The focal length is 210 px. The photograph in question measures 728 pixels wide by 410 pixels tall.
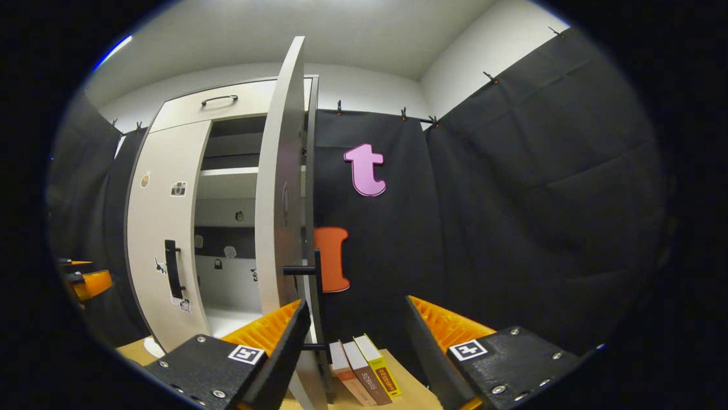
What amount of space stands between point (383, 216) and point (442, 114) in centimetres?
150.9

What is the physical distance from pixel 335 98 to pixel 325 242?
5.220 feet

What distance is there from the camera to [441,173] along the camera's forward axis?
43.04 inches

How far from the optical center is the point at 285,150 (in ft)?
0.633

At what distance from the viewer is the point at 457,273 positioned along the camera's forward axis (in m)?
0.897

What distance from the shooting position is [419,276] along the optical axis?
0.879m

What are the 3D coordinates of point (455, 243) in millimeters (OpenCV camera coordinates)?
(456, 217, 952)

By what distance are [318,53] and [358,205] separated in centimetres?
206.2

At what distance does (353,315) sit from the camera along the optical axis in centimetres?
74.0

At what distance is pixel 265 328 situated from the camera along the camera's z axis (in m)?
0.094

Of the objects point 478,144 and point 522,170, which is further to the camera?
point 478,144

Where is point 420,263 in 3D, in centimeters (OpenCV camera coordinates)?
(26.2, 30.3, 90.3)

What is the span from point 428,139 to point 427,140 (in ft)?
0.036

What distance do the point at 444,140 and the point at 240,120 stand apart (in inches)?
41.32

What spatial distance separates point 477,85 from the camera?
1248mm

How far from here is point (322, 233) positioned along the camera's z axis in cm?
80.2

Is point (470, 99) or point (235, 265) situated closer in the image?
point (235, 265)

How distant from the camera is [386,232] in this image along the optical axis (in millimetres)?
903

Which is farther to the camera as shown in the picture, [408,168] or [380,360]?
[408,168]

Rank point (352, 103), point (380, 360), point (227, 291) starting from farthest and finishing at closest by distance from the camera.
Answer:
1. point (352, 103)
2. point (227, 291)
3. point (380, 360)

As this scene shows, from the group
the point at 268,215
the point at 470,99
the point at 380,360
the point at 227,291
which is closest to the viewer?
the point at 268,215

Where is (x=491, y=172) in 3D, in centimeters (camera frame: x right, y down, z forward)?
(54.6, -15.5, 76.6)

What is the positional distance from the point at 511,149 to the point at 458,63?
1.527 m
